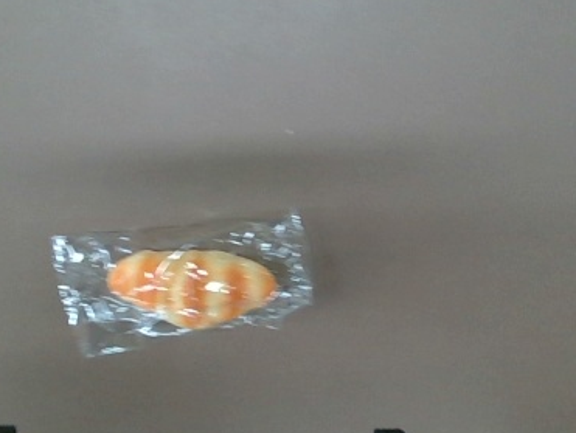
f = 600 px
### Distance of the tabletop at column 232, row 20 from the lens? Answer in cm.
44.2 cm

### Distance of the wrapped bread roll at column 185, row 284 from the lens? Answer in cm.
45.4 cm

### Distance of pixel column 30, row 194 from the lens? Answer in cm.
46.0 cm

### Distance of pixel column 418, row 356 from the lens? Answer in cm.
52.5 cm

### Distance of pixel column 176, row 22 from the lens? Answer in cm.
43.8 cm

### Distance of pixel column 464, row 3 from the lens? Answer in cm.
45.4 cm

